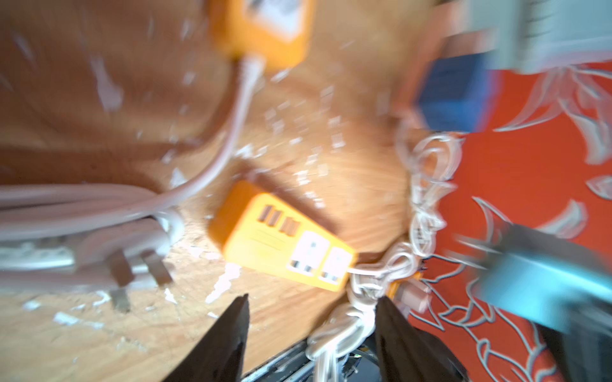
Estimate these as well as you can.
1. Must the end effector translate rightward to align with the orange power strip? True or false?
False.
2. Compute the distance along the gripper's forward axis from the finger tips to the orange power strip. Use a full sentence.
Only counting the approach direction, the orange power strip is forward of the fingertip plane by 2.7 inches.
